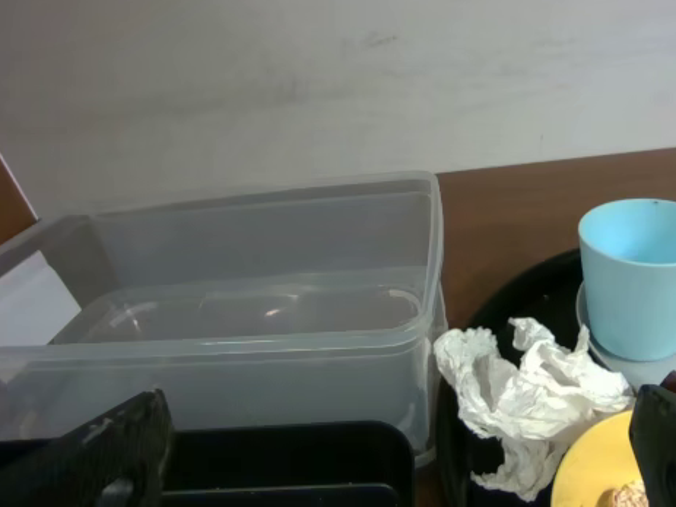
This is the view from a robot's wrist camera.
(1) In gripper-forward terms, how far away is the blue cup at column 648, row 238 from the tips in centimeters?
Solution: 20.4 centimeters.
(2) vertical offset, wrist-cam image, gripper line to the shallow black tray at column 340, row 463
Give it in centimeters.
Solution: 14.4 centimeters down.
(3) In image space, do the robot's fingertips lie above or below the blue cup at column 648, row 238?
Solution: Below.
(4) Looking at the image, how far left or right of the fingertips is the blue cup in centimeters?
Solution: 15.6 centimeters right.
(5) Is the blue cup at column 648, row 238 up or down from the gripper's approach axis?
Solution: Down.
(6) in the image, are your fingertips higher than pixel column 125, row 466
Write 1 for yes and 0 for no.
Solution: 1.
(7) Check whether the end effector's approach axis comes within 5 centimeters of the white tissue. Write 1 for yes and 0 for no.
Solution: 0
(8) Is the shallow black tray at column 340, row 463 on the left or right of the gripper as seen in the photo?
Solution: Left.
